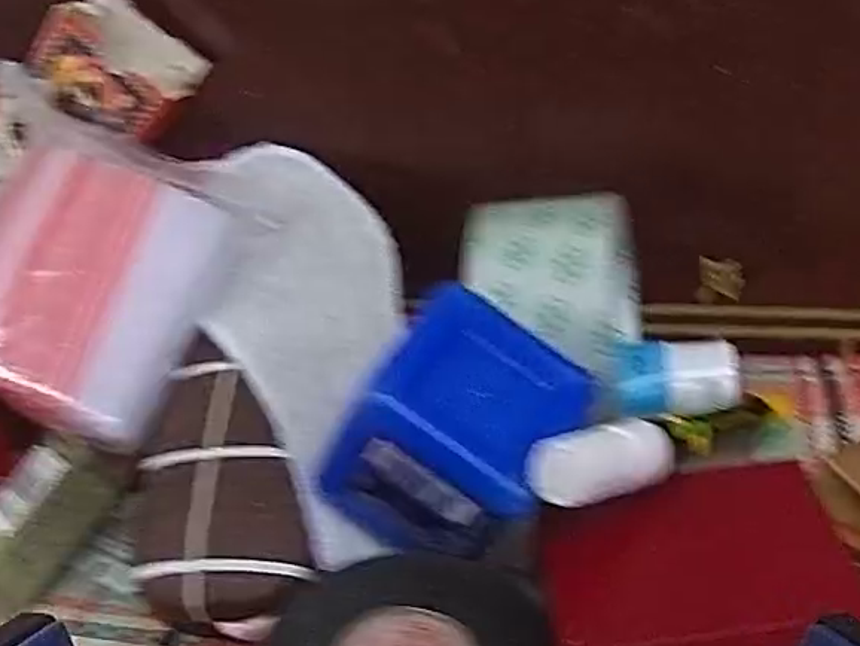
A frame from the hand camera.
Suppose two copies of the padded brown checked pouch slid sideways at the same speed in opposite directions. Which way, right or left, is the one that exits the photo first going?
Left.
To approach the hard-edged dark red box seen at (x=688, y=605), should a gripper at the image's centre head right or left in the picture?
Right.
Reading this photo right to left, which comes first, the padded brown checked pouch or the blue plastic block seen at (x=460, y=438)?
The blue plastic block.
